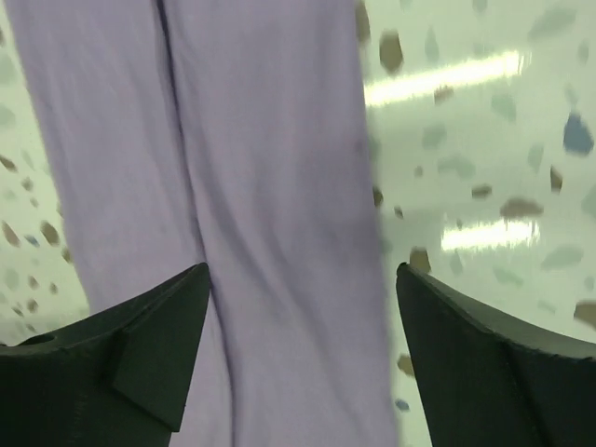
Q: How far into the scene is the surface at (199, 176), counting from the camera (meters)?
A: The surface at (199, 176) sits about 0.238m away.
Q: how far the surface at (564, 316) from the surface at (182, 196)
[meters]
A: Best guess: 0.243m.
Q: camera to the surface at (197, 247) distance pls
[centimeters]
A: Approximately 25.2cm.
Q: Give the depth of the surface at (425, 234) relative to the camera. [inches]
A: Estimated at 8.4in.
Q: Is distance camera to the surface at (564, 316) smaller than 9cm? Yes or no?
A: no
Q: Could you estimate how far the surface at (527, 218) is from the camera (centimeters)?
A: Maybe 19.7cm.
